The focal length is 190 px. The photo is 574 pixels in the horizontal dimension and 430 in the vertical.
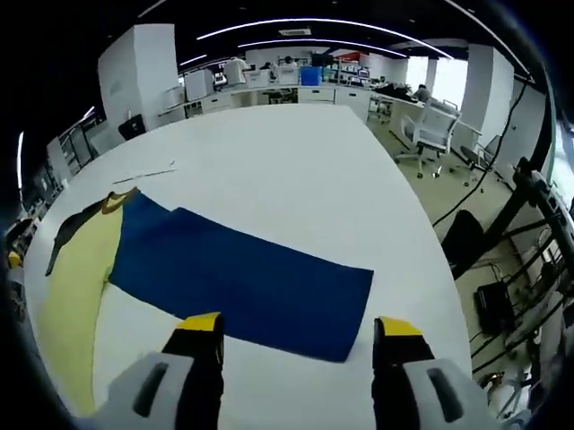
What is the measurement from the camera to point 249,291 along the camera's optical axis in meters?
0.164

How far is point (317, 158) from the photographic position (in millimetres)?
337

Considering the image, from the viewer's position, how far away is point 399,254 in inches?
7.37

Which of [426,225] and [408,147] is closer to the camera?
[426,225]

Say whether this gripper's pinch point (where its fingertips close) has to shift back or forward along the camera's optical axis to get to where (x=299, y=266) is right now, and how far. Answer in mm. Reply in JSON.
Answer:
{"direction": "forward", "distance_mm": 54}

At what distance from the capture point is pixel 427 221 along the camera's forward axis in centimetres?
22.0

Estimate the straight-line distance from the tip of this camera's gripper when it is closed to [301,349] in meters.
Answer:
0.040

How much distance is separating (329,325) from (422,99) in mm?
5042

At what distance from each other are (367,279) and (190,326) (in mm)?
153

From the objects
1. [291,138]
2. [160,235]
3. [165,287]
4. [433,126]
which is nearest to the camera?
[165,287]

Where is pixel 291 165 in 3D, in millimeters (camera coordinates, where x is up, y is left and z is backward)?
(114, 7, -318)

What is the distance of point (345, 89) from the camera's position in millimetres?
1580

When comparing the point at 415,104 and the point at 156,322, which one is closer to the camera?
the point at 156,322

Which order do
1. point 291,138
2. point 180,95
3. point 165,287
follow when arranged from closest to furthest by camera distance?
point 165,287
point 291,138
point 180,95

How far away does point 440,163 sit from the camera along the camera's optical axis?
208.5cm

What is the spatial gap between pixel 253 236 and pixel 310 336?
0.405ft

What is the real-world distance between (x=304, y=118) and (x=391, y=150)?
2141 millimetres

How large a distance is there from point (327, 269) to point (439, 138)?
2.236 meters

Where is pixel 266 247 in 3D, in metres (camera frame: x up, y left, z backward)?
(-0.018, 0.031, -0.198)

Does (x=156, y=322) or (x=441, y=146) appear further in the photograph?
(x=441, y=146)

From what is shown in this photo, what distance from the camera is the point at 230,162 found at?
0.339m

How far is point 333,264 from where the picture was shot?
0.182 metres

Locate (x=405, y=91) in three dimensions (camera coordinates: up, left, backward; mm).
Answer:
(1679, -1329, -1534)

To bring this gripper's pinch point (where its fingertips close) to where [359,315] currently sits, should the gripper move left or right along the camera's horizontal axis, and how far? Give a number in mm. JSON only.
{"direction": "right", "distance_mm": 43}

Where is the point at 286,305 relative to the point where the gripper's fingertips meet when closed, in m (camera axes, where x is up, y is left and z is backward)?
(-0.010, 0.019, -0.027)

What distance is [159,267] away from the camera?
17.4 cm

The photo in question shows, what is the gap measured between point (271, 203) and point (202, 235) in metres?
0.098
